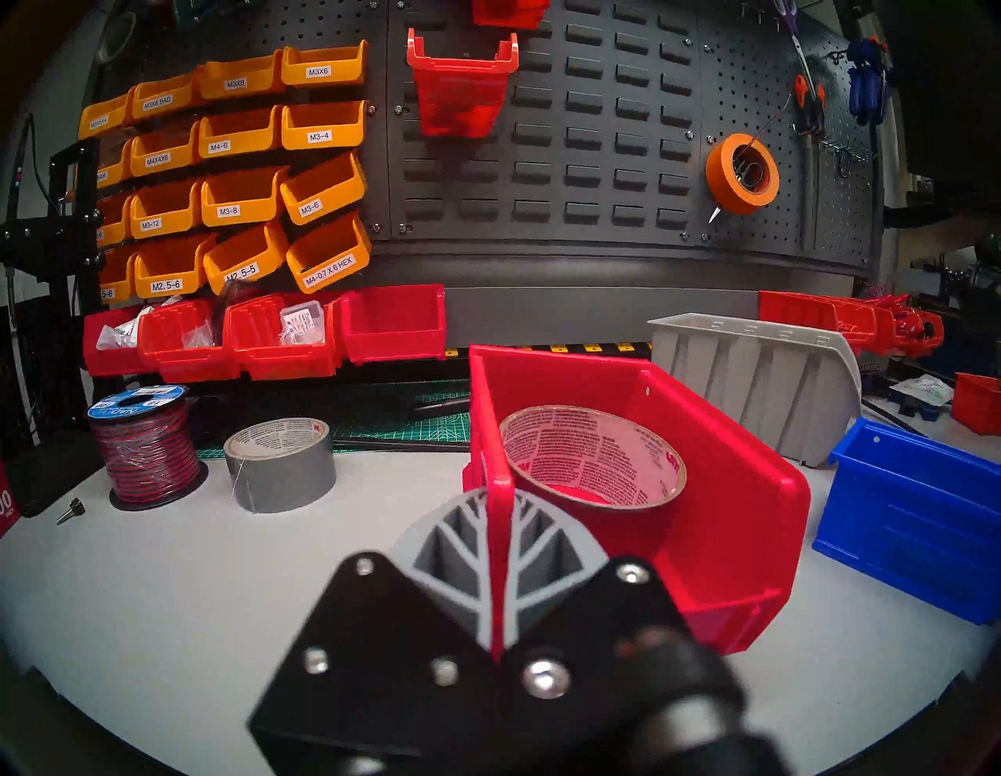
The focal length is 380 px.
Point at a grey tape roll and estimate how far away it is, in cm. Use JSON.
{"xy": [279, 462], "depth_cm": 28.1}
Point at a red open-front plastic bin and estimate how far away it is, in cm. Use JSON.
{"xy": [460, 92], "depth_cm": 33.4}
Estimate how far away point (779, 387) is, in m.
0.356
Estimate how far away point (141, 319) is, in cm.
31.6
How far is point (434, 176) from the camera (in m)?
0.481
